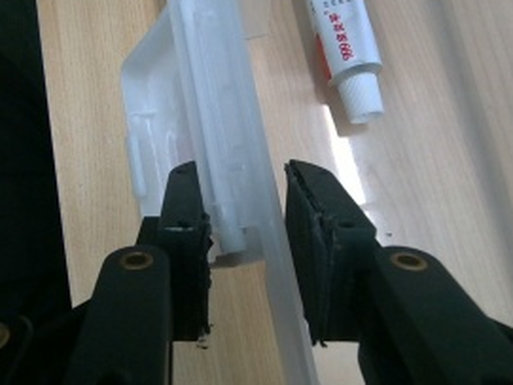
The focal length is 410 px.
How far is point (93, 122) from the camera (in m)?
0.190
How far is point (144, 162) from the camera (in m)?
0.131
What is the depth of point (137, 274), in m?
0.065
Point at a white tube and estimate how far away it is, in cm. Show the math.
Position in the image: (354, 78)
Edges: (316, 35), (369, 18)
Size in the image = sqrt((369 - 316)^2 + (35 - 18)^2) = 56 px
Real size ≈ 2.1 cm
Depth = focal length * real size / size in the image = 410 * 2.1 / 56 = 15.4 cm
